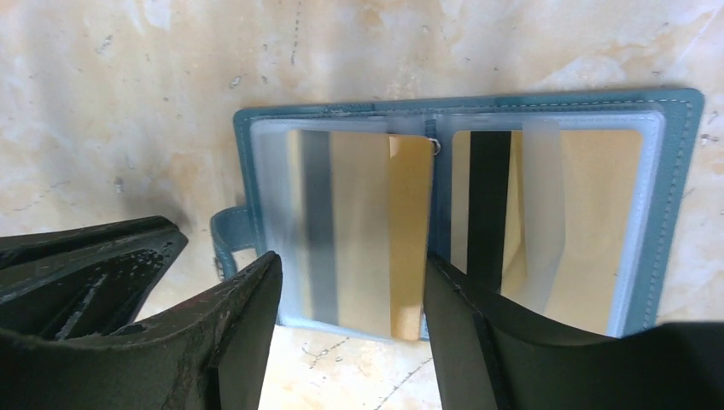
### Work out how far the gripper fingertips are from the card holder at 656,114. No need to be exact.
5 inches

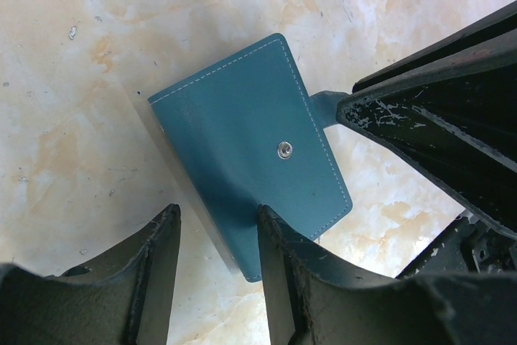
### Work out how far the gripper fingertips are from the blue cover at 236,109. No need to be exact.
2 inches

